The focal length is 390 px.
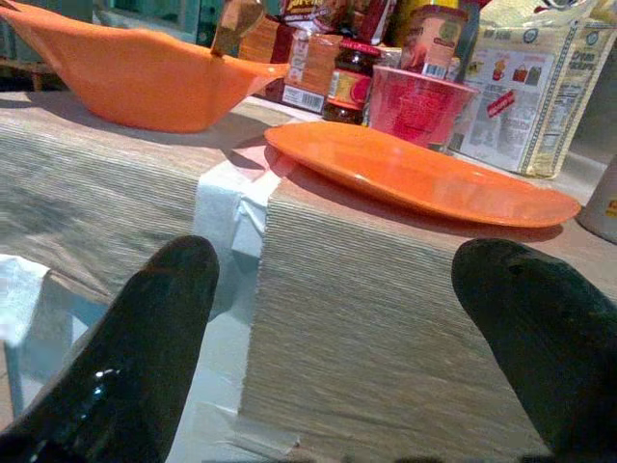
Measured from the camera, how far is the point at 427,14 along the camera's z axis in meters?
0.445

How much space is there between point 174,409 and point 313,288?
140mm

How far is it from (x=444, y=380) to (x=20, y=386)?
337 mm

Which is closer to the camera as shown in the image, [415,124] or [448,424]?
[448,424]

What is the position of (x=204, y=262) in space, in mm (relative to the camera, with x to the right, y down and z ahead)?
(-24, 8, 88)

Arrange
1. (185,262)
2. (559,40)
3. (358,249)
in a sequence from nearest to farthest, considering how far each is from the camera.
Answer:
(185,262) < (358,249) < (559,40)

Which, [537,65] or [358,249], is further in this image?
[537,65]

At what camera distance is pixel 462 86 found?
416 mm

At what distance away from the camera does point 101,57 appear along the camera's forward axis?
21.0 cm

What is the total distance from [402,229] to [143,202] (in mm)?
136

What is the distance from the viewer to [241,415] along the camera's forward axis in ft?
0.909

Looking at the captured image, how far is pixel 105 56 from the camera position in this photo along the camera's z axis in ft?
0.687

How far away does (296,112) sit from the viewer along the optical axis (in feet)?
1.814

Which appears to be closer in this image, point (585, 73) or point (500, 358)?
point (500, 358)

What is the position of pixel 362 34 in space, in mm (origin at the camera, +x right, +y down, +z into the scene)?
(74, -269, 543)

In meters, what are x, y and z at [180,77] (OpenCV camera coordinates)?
(-0.075, -0.088, 0.228)

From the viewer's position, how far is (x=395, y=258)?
0.193m

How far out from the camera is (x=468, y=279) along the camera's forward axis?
0.316ft

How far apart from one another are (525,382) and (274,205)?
140 mm

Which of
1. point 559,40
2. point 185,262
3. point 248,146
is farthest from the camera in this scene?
point 559,40

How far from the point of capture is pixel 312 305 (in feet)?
0.700

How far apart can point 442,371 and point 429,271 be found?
0.211 ft

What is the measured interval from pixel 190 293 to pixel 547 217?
223 millimetres
